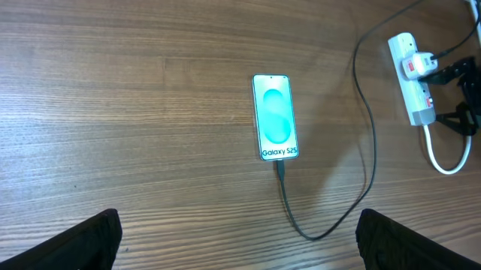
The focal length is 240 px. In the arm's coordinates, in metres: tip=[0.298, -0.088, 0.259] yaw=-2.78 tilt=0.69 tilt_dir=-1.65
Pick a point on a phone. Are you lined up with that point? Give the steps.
Phone: at (271, 85)
Going straight down, the gripper lands at: (177, 186)
Error right in the image ~ 0.149 m
Error up in the image ~ 0.169 m
Image right, in the arm's axes = (cos(yaw), sin(yaw)) = (cos(-2.78), sin(-2.78)) = (-0.935, -0.354)
Image up, in the arm's axes = (-sin(yaw), cos(yaw)) = (0.354, -0.935)
Move = error right * image right + error up * image up = 0.149 * (-0.935, -0.354) + 0.169 * (0.354, -0.935) = (-0.079, -0.211) m
New position = tip + move = (0.298, -0.088) + (-0.079, -0.211) = (0.219, -0.299) m
Length of the move = sqrt((-0.079)**2 + (-0.211)**2) = 0.225 m
Lined up (within 0.02 m)? 0.225 >= 0.02, so no
